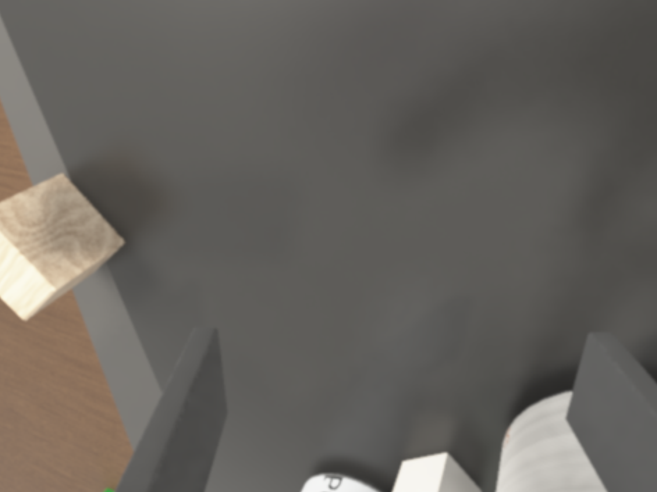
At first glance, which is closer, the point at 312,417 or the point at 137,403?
the point at 312,417

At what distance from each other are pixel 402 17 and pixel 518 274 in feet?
0.23

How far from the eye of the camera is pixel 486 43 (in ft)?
0.34

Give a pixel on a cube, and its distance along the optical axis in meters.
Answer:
(434, 488), 0.165 meters

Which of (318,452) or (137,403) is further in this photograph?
(137,403)

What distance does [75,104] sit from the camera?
6.35 inches

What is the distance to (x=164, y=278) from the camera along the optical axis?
191 millimetres

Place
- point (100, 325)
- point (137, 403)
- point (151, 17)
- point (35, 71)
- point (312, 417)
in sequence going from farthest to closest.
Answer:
1. point (137, 403)
2. point (100, 325)
3. point (312, 417)
4. point (35, 71)
5. point (151, 17)

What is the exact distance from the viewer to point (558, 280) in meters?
0.12

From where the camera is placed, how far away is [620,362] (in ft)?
0.27

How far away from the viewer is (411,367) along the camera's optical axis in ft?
0.53

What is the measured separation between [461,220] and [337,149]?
0.04 meters

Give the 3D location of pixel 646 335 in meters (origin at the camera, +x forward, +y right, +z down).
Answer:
(0.121, 0.081, 0.023)

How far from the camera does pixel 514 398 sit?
0.491ft

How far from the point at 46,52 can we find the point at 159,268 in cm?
8.2

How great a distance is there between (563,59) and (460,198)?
39 millimetres

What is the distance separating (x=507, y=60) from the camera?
102mm

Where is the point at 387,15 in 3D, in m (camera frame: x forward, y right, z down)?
(0.108, 0.013, -0.052)
